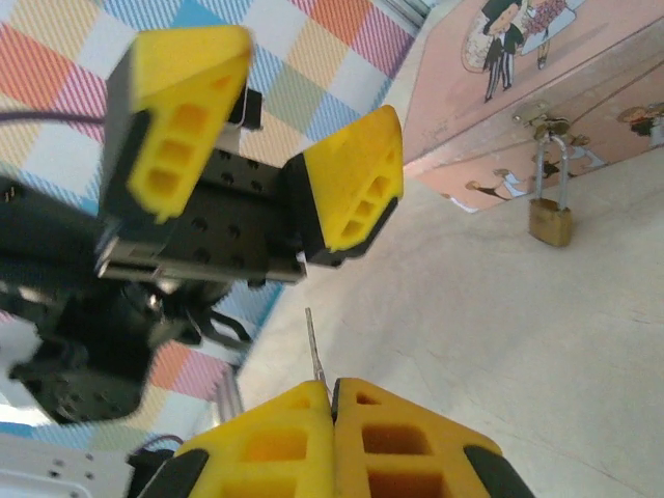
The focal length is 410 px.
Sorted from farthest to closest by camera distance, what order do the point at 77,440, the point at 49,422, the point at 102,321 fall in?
the point at 77,440 > the point at 49,422 > the point at 102,321

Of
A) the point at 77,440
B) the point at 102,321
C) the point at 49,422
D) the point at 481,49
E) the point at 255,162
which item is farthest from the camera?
the point at 77,440

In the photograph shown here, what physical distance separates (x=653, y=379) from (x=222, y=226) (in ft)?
0.728

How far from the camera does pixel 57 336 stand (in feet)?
0.760

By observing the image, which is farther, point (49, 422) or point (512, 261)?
point (512, 261)

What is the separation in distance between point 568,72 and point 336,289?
0.361 metres

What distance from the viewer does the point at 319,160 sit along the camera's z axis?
0.654 feet

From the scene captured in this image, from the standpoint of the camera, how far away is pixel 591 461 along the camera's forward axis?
8.18 inches

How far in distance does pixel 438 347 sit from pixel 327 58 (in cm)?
56.4

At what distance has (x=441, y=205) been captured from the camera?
0.410 meters

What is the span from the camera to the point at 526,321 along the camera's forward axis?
27.4cm

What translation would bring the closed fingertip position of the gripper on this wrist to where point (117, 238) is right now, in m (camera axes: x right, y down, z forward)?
(-0.071, -0.039, 0.042)

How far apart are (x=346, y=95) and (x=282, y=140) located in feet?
0.467

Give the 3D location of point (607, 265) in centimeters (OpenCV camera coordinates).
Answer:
(16.9, 0.9, 24.3)

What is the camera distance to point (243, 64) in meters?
0.118

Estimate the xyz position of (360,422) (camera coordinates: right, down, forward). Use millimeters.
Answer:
(6, 30, 71)

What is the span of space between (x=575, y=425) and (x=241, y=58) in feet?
0.801

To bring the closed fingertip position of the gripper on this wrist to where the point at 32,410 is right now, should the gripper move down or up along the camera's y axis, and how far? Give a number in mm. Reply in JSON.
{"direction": "down", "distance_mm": 65}

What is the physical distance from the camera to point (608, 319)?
230 millimetres

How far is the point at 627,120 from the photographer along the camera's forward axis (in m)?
0.235

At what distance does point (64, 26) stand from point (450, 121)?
1.904ft

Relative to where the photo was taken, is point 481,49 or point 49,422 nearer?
point 49,422

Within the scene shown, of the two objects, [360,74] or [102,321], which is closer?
[102,321]

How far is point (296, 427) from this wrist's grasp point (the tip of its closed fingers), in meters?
0.024

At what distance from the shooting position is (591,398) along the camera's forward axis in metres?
0.220

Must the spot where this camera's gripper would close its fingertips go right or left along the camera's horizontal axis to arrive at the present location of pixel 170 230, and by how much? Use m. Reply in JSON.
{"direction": "left", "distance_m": 0.056}

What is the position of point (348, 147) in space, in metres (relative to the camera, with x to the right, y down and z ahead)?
(0.009, -0.046, 0.183)
